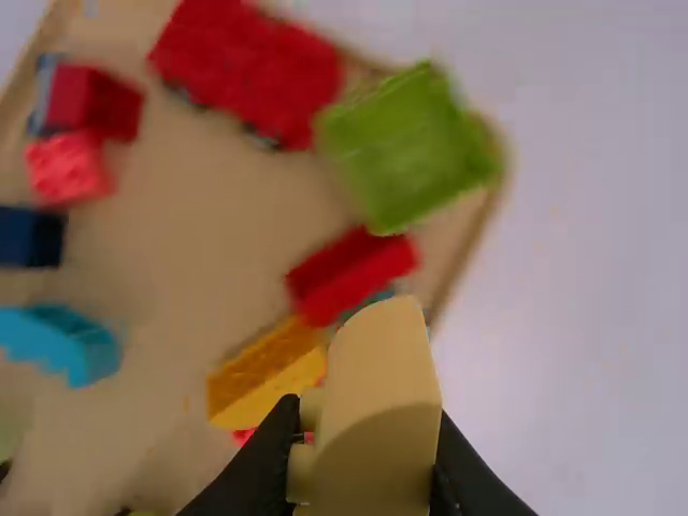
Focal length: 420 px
**Question:** If the image were rotated 90 degrees clockwise, would the green block at (409, 145) be below or above the red toy car?
**Answer:** below

**Question:** For an observer way out past the green block at (409, 145) and the yellow block at (382, 420), facing the camera, which would be the foreground object, the green block at (409, 145) or the yellow block at (382, 420)?
**Answer:** the green block

**Question:** Suppose someone insists the red toy car is not farther from the camera than the yellow block at (382, 420). Are they right or wrong?
**Answer:** wrong

**Question:** With x increasing rightward in the image, would sorting the list [the yellow block at (382, 420), the red toy car] by ascending x leave it unchanged?
**Answer:** no

